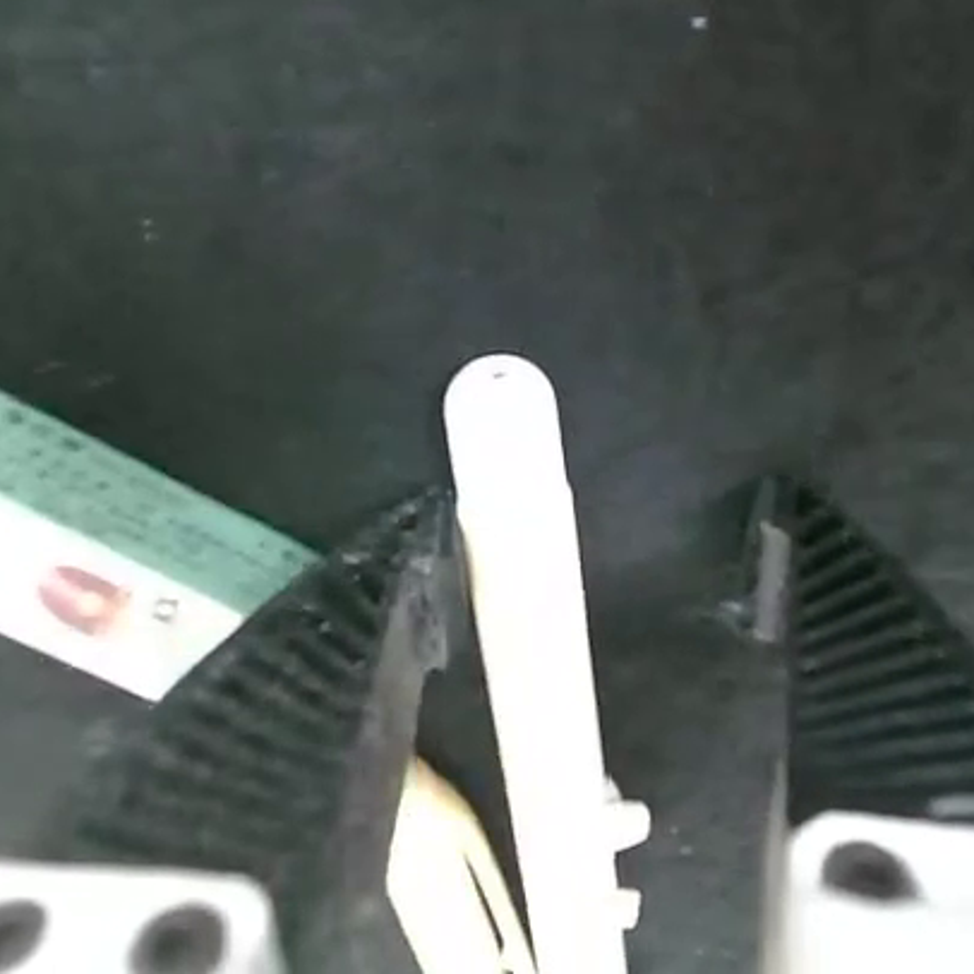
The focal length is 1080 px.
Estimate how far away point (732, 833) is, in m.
0.149
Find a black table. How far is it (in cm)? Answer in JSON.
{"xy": [884, 111], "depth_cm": 10.4}
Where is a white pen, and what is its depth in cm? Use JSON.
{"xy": [519, 617], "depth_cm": 12.6}
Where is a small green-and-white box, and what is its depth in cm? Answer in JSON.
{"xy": [32, 507], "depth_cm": 11.3}
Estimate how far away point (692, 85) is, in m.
0.104
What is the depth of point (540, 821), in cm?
14.1
